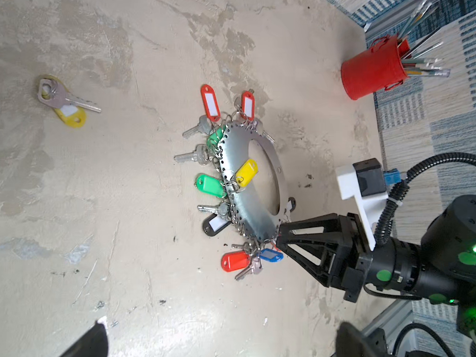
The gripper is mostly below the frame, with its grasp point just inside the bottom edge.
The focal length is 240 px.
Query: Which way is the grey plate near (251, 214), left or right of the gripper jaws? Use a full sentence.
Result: In this image, the grey plate near (251, 214) sits on the gripper's right.
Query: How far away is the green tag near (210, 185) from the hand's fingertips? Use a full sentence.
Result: Right now, the green tag near (210, 185) is 23.2 centimeters from the gripper tips.
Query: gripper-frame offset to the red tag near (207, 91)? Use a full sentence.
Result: The TCP reaches the red tag near (207, 91) after a tool-frame translation of 1.5 centimeters to the left, 5.5 centimeters up and 29.9 centimeters forward.
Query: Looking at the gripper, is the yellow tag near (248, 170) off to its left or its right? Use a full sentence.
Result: The side of the gripper that the yellow tag near (248, 170) is on is the right.
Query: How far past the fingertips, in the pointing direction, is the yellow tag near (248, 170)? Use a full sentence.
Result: The gripper's remaining advance to be level with the yellow tag near (248, 170) is 26.4 centimeters.
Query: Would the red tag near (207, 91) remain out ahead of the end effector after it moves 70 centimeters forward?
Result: No.
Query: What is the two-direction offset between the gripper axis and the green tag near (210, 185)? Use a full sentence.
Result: Aligning the claw with the green tag near (210, 185) in the end effector's frame takes 1.2 centimeters to the left and 4.5 centimeters down.
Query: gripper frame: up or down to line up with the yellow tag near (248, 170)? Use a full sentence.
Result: For pointing at the yellow tag near (248, 170), the required vertical shift in the tool frame is down.
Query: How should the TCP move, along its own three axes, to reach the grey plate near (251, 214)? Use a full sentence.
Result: In the end effector's own frame, reaching the grey plate near (251, 214) takes a move of 4.6 centimeters to the right, 9.6 centimeters down and 24.3 centimeters forward.
